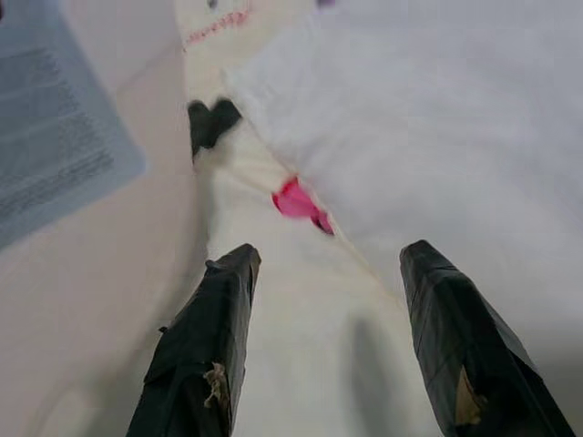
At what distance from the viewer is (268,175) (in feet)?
0.965

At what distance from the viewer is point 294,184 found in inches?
10.79

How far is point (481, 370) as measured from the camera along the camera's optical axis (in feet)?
0.209

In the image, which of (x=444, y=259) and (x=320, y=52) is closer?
(x=444, y=259)

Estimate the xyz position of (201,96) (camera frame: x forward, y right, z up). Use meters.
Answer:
(0.460, -0.114, 0.148)

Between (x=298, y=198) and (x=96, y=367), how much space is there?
24.7 centimetres

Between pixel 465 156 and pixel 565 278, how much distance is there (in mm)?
71

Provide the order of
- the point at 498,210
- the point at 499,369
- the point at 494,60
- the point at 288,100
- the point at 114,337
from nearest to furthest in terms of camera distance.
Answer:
the point at 499,369, the point at 498,210, the point at 494,60, the point at 288,100, the point at 114,337

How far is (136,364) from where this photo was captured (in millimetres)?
309

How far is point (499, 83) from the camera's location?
191mm

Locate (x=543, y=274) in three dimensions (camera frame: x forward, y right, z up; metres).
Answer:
(0.135, 0.092, -0.022)

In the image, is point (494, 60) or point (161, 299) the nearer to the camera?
point (494, 60)

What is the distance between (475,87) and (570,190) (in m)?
0.078

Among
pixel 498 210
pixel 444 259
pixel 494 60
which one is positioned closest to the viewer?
pixel 444 259

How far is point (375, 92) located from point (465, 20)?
0.068m

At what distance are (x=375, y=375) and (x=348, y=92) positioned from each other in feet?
0.578

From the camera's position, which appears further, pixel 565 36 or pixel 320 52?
pixel 320 52

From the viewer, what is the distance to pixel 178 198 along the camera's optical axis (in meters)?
0.433

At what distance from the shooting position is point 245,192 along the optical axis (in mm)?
298

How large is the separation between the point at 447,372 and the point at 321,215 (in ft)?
0.563

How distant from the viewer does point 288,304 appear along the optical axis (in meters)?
0.197

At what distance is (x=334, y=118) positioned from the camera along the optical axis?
24.5 centimetres

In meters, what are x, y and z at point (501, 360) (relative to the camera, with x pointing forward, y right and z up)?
(0.064, 0.036, -0.025)
